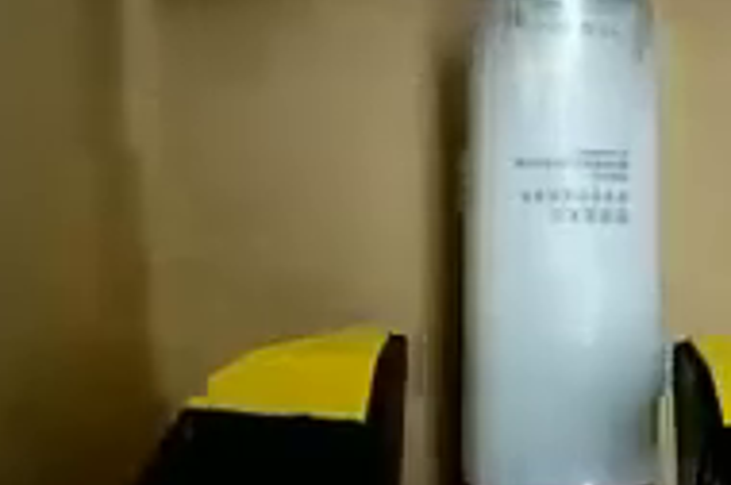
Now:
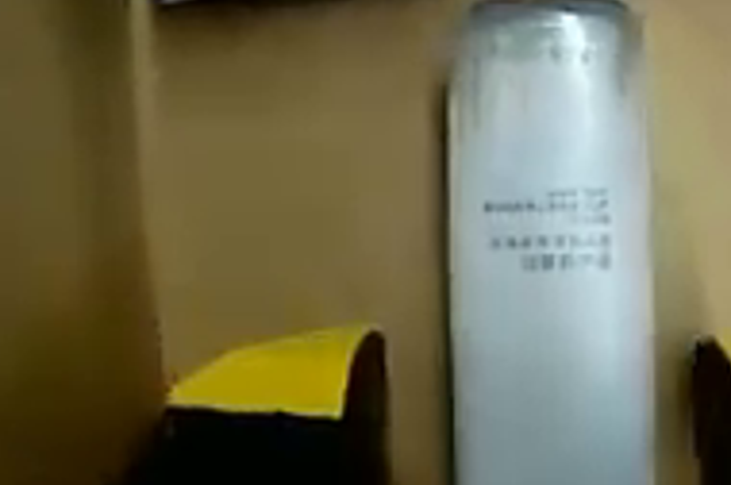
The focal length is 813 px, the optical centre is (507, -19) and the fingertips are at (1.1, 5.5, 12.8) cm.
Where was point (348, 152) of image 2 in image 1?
[354, 103]
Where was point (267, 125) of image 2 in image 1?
[274, 76]
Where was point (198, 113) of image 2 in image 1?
[203, 60]
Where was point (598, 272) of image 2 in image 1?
[617, 227]
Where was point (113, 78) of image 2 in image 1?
[121, 18]
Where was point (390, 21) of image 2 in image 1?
out of view
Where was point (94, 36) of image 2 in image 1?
out of view
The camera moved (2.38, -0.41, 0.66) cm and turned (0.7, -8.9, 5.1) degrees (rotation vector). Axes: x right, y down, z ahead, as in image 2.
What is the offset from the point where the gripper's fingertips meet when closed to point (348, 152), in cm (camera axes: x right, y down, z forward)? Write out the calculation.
Match in image 1: (354, 103)
Lens distortion: small
With the camera's turn undone = (354, 103) rotated by (-0.7, 8.9, -5.1) degrees = (493, 119)
Disparity in x = 493 - 348 = 145 px
Pixels from centre = 493 - 507 = -14 px
Depth = (focal length * move right - pixels from centre * move ahead) / disparity = (813 * 2.38 - (-14) * 0.66) / 145 = (1934.94 - (-9.24)) / 145 = 1944.18 / 145 = 13.4 cm
Right of the camera = (x - centre x) * depth / focal length = (348 - 507) * 13.4 / 813 = -2.6 cm
Down from the camera = (y - centre y) * depth / focal length = (152 - (-19)) * 13.4 / 813 = 2.8 cm
Offset = (right, down, depth) - fingertips = (-2.6, 2.8, 13.4) - (1.1, 5.5, 12.8) = (-3.7, -2.7, 0.6) cm
Between the fingers? no
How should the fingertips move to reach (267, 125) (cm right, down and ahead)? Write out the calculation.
Match in image 1: (274, 76)
Lens distortion: small
With the camera's turn undone = (274, 76) rotated by (-0.7, 8.9, -5.1) degrees = (415, 97)
Disparity in x = 415 - 267 = 148 px
Pixels from centre = 415 - 507 = -92 px
Depth = (focal length * move right - pixels from centre * move ahead) / disparity = (813 * 2.38 - (-92) * 0.66) / 148 = (1934.94 - (-60.72)) / 148 = 1995.66 / 148 = 13.5 cm
Right of the camera ~ -4.1 cm
Down from the camera ~ 2.5 cm
Offset = (right, down, depth) - fingertips = (-4.1, 2.5, 13.5) - (1.1, 5.5, 12.8) = (-5.2, -3.0, 0.7) cm
Between the fingers? no
